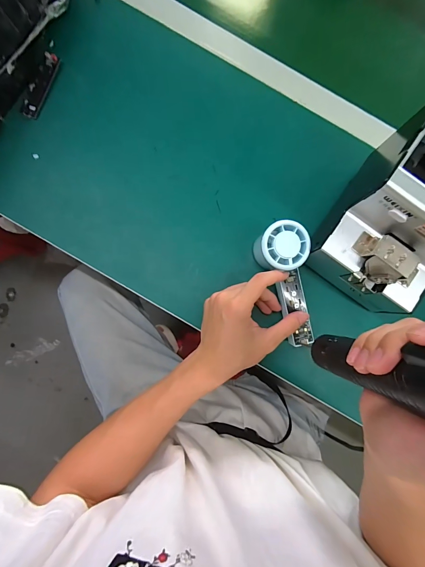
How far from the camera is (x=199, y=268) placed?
0.396m

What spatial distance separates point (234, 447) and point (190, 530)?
0.134 meters

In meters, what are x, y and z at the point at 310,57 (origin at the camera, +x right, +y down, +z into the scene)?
(0.175, -0.402, 0.523)

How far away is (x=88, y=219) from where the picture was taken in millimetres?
392

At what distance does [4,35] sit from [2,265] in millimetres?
872

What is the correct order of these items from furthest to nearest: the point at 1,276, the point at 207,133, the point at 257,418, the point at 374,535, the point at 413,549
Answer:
the point at 1,276 > the point at 257,418 > the point at 207,133 > the point at 374,535 > the point at 413,549

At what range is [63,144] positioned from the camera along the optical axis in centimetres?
39.8

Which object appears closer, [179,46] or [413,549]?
[413,549]

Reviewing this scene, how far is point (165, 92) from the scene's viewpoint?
0.413 metres

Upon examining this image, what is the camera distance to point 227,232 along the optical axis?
15.82 inches

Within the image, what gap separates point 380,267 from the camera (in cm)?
31.0

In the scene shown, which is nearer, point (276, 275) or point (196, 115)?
point (276, 275)

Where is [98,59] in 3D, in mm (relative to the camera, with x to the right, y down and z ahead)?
(-159, -313, 410)

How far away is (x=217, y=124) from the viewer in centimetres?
41.2

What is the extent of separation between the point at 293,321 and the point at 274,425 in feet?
0.765

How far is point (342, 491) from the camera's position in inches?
14.79

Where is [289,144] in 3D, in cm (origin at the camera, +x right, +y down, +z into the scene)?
(11.0, -19.7, 41.6)

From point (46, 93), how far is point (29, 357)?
3.099ft

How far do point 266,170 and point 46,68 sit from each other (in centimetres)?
33.0

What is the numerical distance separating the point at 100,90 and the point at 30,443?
1.171 meters

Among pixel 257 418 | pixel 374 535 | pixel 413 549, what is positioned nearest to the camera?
pixel 413 549

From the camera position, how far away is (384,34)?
46.6 centimetres

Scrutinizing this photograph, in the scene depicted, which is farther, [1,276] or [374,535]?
[1,276]
